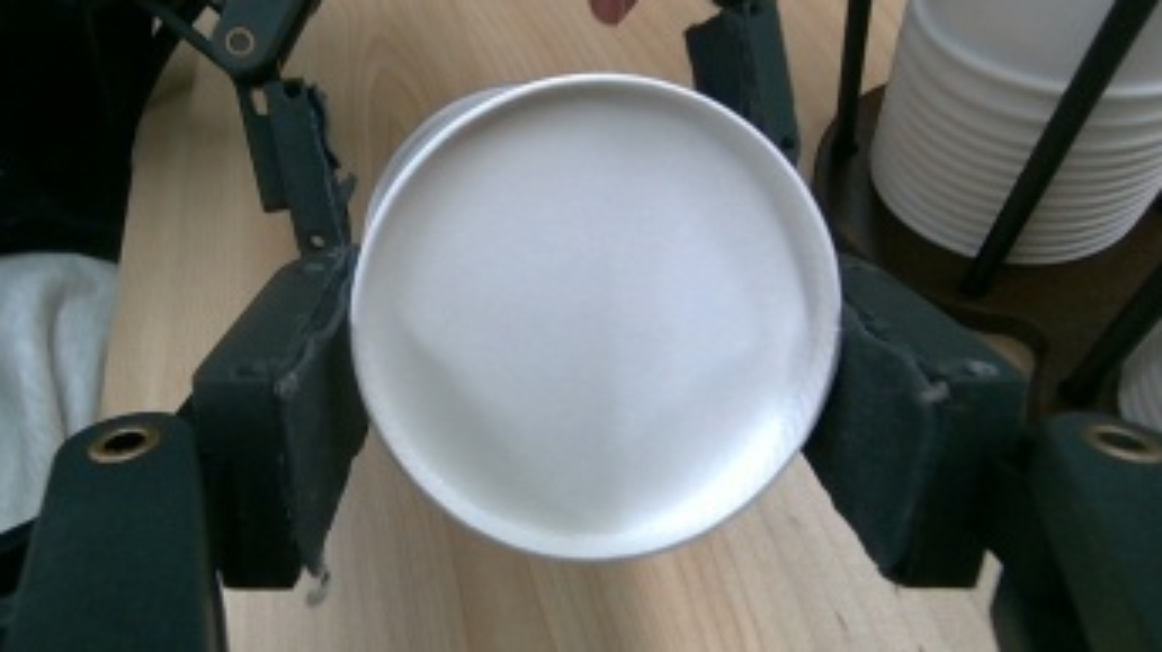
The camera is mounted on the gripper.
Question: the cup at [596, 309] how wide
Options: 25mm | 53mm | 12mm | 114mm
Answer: 53mm

